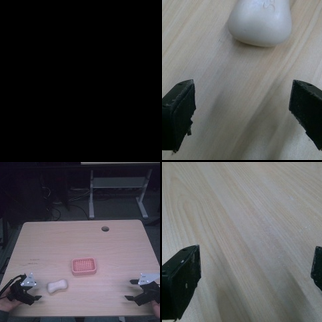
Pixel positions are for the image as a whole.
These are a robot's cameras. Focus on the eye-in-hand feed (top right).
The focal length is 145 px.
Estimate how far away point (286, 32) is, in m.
0.111
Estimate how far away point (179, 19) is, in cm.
14.9
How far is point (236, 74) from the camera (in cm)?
13.2
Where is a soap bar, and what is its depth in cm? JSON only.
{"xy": [260, 22], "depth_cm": 10.6}
